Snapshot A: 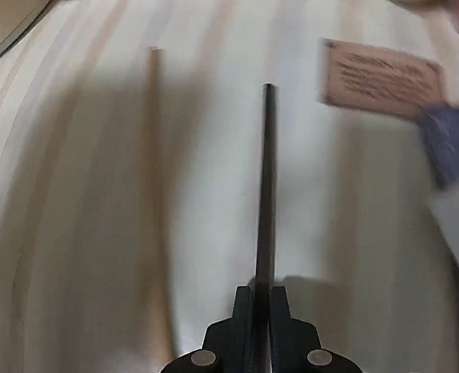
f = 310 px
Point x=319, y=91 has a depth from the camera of 13.1 cm.
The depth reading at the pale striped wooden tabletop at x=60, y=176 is 13.5 cm.
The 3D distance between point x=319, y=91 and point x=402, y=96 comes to 4.0 cm.
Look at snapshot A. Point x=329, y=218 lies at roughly 11.2 cm from the camera.
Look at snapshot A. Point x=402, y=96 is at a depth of 12.6 cm.
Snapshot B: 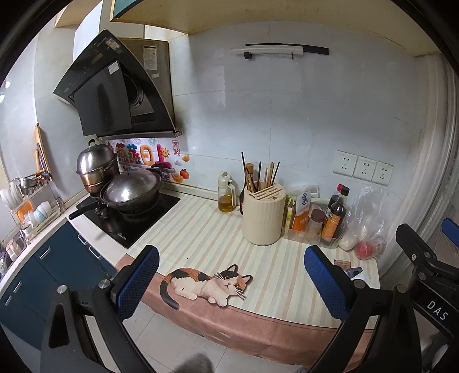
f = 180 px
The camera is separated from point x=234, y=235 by 69.9 cm.
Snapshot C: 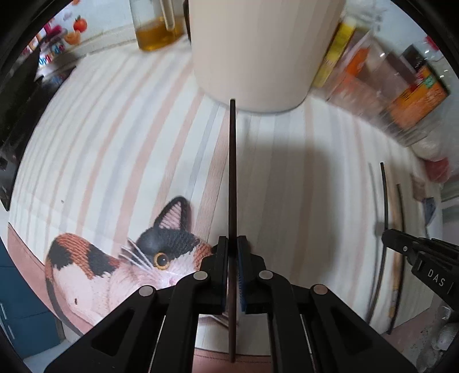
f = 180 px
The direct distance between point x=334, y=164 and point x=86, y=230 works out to 30.1 cm.
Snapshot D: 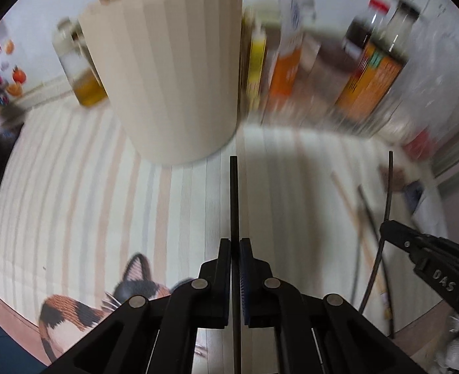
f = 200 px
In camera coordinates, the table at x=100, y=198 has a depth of 23.6 cm.
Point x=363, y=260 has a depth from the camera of 21.3 cm.
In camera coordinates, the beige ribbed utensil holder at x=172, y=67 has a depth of 12.5 cm.
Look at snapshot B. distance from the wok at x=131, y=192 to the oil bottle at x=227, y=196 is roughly 44.1 cm
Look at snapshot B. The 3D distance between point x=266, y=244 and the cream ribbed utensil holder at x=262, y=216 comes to 13.7 cm.
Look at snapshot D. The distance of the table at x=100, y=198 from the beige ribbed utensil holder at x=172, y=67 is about 20.2 cm.
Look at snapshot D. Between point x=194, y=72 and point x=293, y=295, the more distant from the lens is point x=194, y=72.
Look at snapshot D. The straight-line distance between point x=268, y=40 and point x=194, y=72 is 9.8 cm.
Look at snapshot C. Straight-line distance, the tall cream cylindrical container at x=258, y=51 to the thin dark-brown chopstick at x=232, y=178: 10.9 cm.
